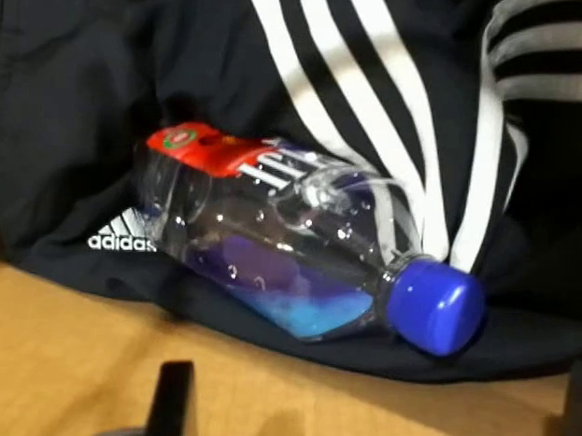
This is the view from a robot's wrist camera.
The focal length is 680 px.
Q1. Please work out how wide the bottle at (300, 231) is.
Options: 4.1 cm | 7.0 cm
A1. 7.0 cm

Q2. If you stretched a string from the bottle at (300, 231) straight to the garment at (76, 96), how long would it be?
Options: 11.2 cm | 5.5 cm
A2. 11.2 cm

